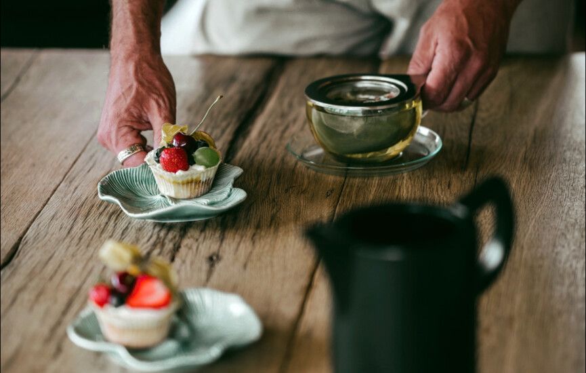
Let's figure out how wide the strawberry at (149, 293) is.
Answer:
~1.2in
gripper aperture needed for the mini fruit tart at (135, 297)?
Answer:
~2.5in
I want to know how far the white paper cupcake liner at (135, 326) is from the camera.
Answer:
~32.5in
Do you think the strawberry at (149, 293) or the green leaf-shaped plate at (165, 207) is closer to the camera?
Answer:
the strawberry
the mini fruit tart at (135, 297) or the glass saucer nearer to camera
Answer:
the mini fruit tart
